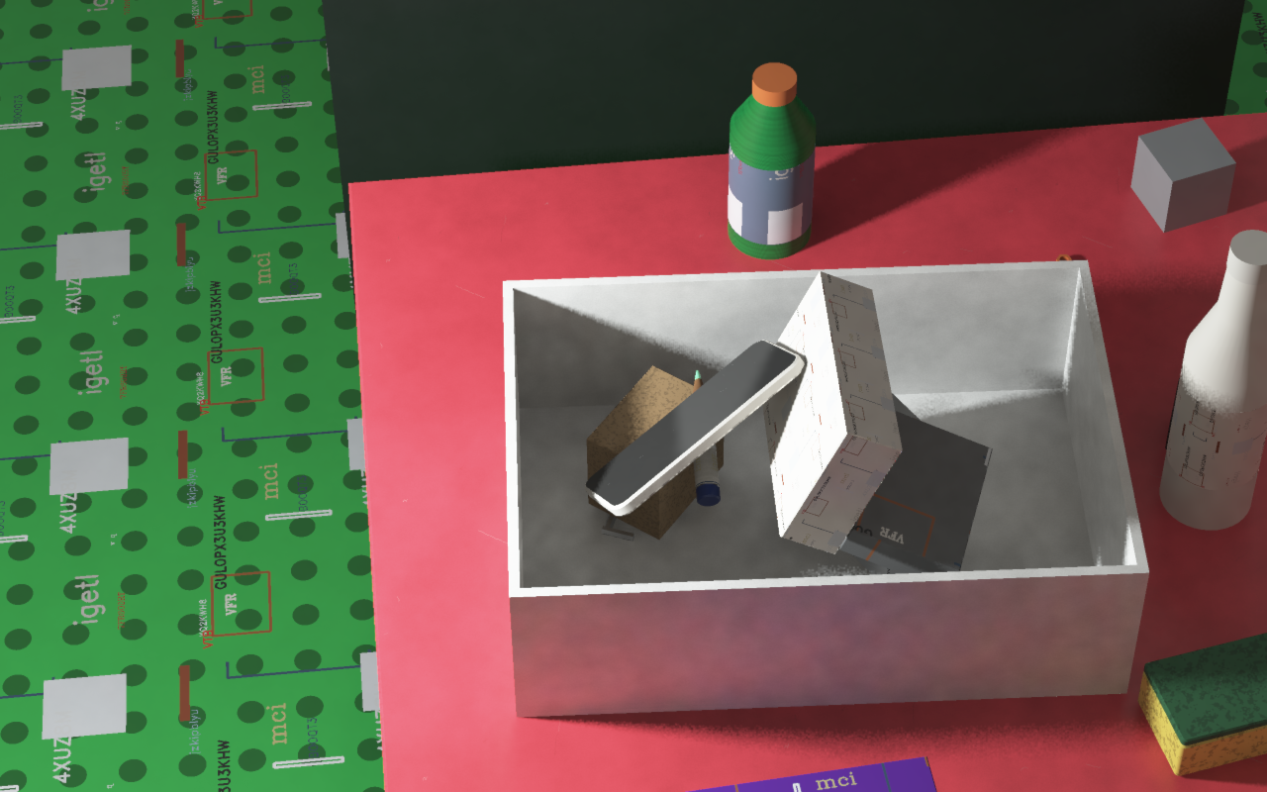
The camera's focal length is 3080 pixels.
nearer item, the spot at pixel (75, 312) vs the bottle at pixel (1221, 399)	bottle at pixel (1221, 399)
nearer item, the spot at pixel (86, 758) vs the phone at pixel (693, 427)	phone at pixel (693, 427)
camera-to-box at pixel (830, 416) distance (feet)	6.0
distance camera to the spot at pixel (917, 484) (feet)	6.2
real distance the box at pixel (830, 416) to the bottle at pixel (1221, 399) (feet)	0.9
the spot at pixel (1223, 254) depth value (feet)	7.1
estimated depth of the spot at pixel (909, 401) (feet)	6.8
